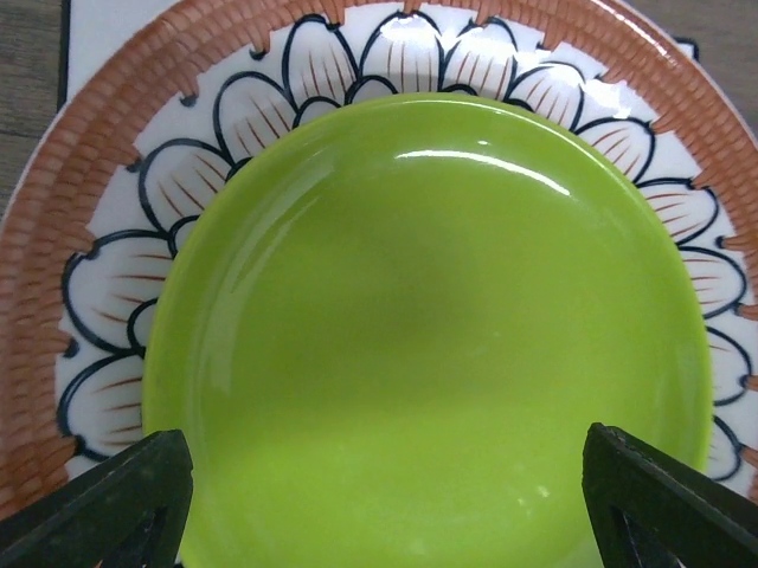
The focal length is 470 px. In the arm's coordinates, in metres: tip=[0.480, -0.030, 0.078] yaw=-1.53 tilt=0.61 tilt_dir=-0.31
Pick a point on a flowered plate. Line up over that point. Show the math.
Flowered plate: pixel (222, 76)
Going straight down, the gripper lands at: (361, 433)
Error right in the image: about -0.037 m
Error up in the image: about 0.088 m
Image right, in the arm's axes = (cos(yaw), sin(yaw)) = (cos(-1.53), sin(-1.53)) = (0.041, -0.999)
Image up, in the arm's axes = (-sin(yaw), cos(yaw)) = (0.999, 0.041)
Move = error right * image right + error up * image up = -0.037 * (0.041, -0.999) + 0.088 * (0.999, 0.041) = (0.086, 0.041) m
Goal = tip + move = (0.480, -0.030) + (0.086, 0.041) = (0.566, 0.011) m
Distance to move = sqrt(0.086^2 + 0.041^2) = 0.095 m
Lined up before the move (within 0.02 m)? 0.095 >= 0.02, so no
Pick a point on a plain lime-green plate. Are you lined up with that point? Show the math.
Plain lime-green plate: pixel (428, 289)
Going straight down, the gripper lands at: (361, 433)
Error right in the image: about 0.019 m
Error up in the image: about 0.039 m
Image right, in the arm's axes = (cos(yaw), sin(yaw)) = (cos(-1.53), sin(-1.53)) = (0.041, -0.999)
Image up, in the arm's axes = (-sin(yaw), cos(yaw)) = (0.999, 0.041)
Move = error right * image right + error up * image up = 0.019 * (0.041, -0.999) + 0.039 * (0.999, 0.041) = (0.040, -0.017) m
Goal = tip + move = (0.480, -0.030) + (0.040, -0.017) = (0.520, -0.047) m
Distance to move = sqrt(0.040^2 + (-0.017)^2) = 0.043 m
Lined up (within 0.02 m)? 0.043 >= 0.02, so no
